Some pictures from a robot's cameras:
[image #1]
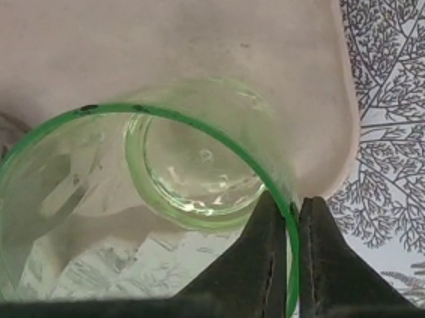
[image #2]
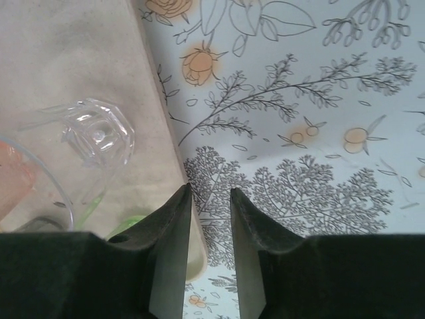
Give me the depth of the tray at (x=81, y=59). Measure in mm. roughly 149 mm
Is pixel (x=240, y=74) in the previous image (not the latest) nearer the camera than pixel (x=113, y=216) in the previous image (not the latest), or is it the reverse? pixel (x=113, y=216) in the previous image (not the latest)
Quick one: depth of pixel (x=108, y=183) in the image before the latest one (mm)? roughly 183 mm
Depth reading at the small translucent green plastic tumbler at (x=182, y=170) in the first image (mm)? roughly 206 mm
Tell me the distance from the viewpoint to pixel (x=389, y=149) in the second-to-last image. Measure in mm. roughly 214 mm
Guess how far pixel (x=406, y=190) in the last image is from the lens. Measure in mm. roughly 146 mm
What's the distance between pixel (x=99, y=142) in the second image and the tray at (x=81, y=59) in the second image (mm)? roughly 51 mm
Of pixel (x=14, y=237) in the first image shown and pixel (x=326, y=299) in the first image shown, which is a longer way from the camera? pixel (x=14, y=237) in the first image shown
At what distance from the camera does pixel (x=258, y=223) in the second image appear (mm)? roughly 91 mm
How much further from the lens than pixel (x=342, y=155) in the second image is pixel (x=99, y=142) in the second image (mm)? roughly 26 mm
